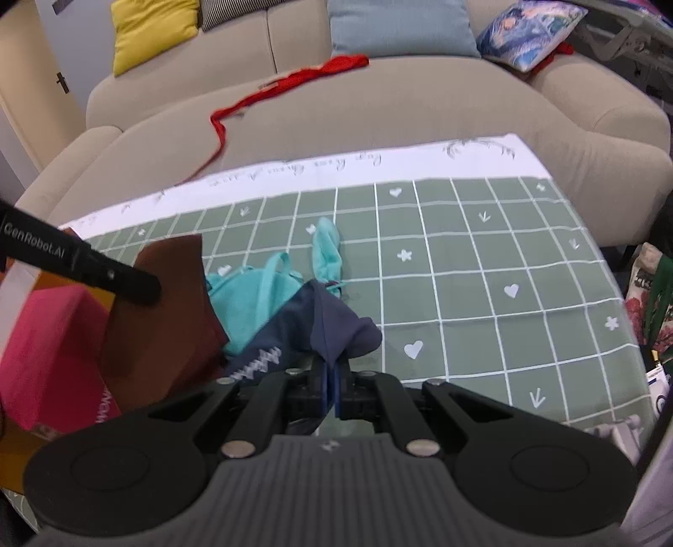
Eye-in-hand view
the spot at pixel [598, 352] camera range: 18.3cm
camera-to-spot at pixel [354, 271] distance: 28.5cm
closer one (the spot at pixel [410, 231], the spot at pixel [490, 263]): the spot at pixel [490, 263]
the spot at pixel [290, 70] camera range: 85.2cm
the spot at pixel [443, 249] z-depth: 28.1cm
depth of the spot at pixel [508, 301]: 23.4cm
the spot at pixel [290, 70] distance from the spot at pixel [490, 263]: 94.0cm
